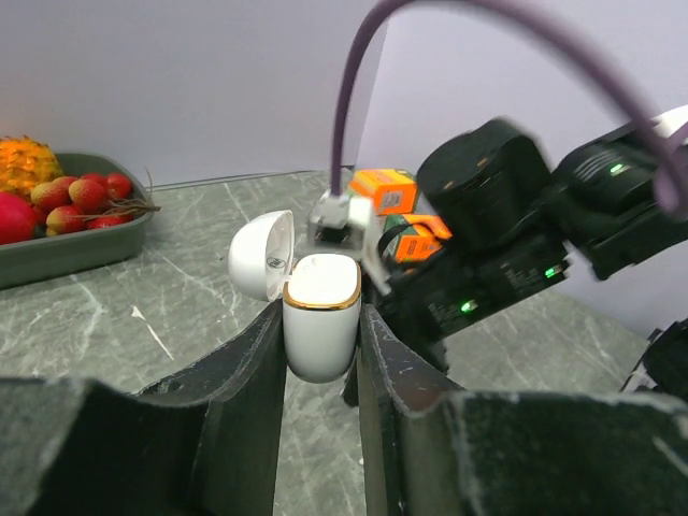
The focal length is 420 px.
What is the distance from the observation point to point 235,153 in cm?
84.1

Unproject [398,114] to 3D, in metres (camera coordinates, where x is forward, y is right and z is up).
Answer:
(0.936, 0.124, 0.326)

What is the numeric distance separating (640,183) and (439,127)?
2.248ft

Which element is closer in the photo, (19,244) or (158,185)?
(19,244)

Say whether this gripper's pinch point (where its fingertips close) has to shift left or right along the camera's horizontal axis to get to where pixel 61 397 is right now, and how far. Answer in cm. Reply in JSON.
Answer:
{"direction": "left", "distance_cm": 1.7}

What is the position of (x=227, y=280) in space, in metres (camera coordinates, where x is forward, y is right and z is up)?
(0.561, -0.154, -0.026)

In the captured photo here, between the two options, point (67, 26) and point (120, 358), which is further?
point (67, 26)

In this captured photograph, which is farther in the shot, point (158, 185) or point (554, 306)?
point (158, 185)

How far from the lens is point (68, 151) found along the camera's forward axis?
0.64m

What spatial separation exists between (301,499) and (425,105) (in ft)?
2.55

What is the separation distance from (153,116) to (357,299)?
71.1 cm

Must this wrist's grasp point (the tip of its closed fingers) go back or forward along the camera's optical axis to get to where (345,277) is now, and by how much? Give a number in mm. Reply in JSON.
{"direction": "back", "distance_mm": 23}

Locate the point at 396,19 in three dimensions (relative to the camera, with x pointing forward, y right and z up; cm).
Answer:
(88.1, 11.3, 50.8)

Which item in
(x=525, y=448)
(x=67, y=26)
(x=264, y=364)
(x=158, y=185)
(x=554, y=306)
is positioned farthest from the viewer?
(x=158, y=185)

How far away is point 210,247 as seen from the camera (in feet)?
2.02

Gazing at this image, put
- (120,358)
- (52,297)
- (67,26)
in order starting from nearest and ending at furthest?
(120,358) < (52,297) < (67,26)

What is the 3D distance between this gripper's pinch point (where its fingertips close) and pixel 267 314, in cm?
2.7

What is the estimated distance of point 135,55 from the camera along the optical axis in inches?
25.03

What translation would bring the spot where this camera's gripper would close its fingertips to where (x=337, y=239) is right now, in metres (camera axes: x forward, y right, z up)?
(0.140, 0.002, 0.032)

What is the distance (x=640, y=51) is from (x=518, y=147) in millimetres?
550

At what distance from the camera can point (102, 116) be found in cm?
65.3

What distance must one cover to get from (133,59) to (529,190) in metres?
0.64

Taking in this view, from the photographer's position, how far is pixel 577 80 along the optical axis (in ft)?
2.18

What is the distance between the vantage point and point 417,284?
0.984 ft

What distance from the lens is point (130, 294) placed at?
1.644 feet

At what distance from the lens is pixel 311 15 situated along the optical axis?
779 millimetres

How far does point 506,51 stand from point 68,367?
799mm
